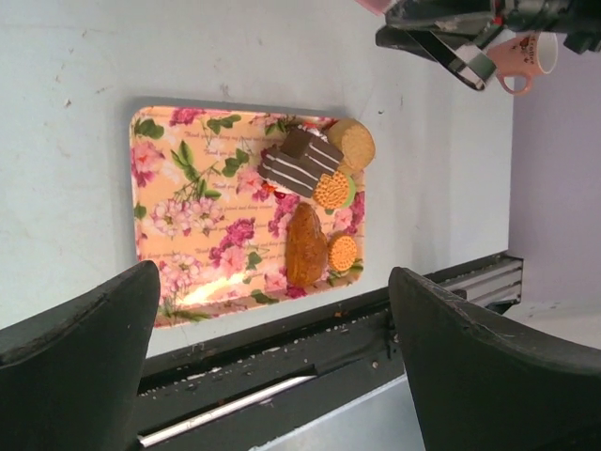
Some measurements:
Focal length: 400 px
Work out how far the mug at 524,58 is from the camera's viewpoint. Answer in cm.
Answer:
Roughly 64.9 centimetres from the viewpoint.
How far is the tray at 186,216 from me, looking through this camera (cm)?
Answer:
Roughly 40.3 centimetres from the viewpoint.
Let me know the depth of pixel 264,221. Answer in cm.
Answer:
Roughly 45.9 centimetres.
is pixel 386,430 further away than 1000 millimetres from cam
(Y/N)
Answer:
N
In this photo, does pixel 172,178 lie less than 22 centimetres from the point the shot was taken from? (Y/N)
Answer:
N
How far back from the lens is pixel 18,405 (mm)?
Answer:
It's roughly 65 millimetres from the lens.
